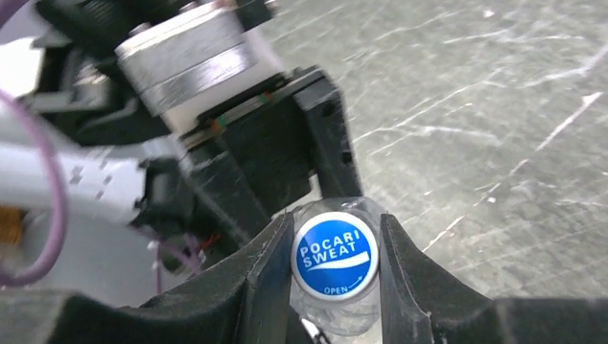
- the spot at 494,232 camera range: 44.9 cm.
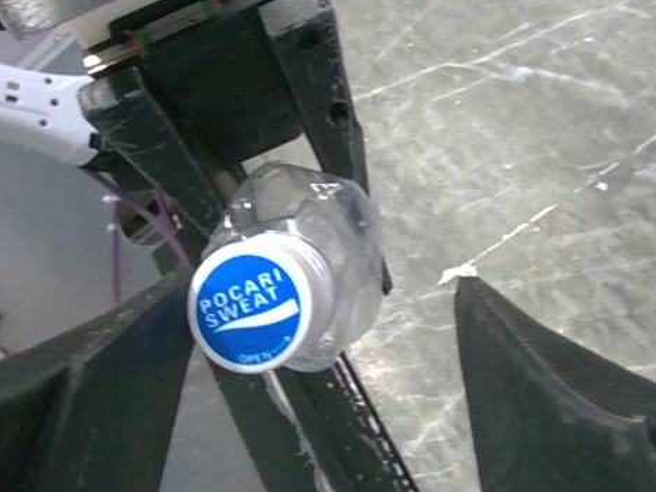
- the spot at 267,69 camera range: 21.6 cm.
